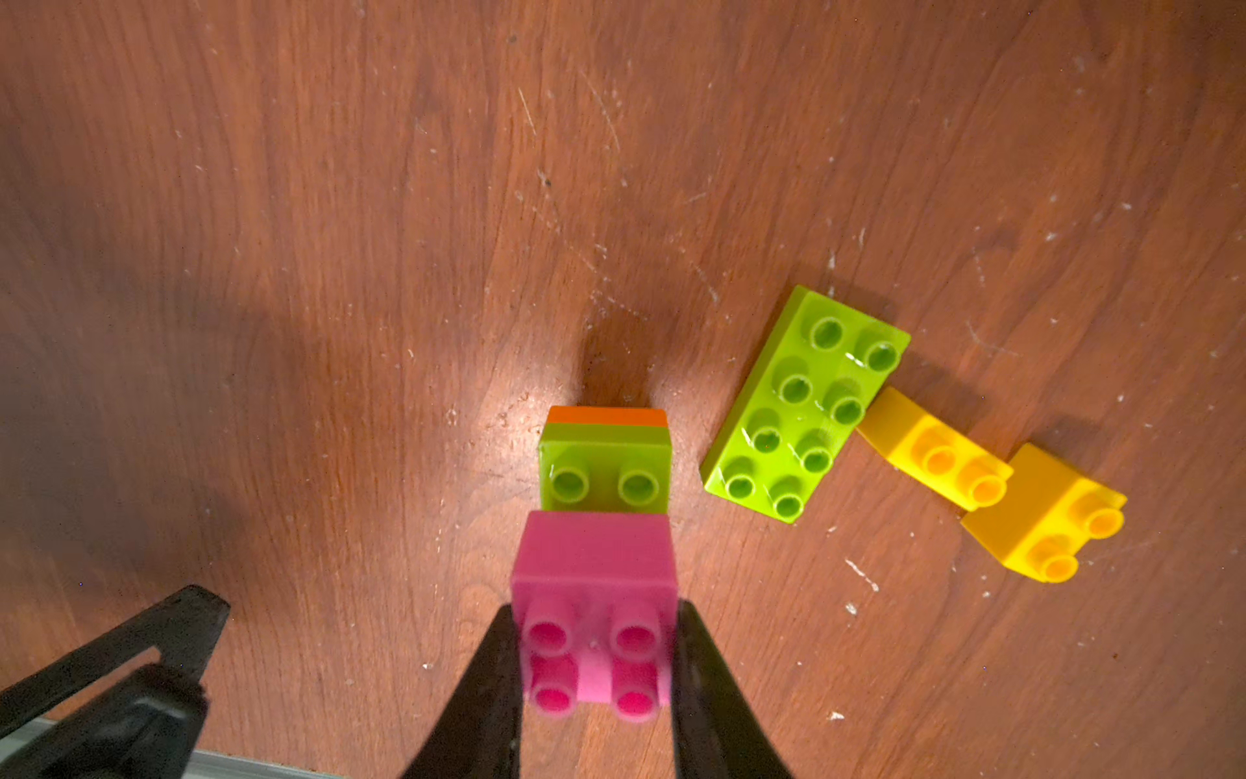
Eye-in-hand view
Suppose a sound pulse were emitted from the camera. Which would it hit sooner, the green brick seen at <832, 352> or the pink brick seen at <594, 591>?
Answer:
the pink brick
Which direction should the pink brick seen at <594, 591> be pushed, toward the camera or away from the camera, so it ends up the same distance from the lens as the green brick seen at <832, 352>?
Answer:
away from the camera
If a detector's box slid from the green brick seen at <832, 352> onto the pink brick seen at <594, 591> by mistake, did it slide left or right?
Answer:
left
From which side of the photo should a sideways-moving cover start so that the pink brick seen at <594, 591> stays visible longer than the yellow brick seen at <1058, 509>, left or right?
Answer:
right
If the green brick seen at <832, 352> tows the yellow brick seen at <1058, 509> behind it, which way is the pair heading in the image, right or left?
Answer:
left
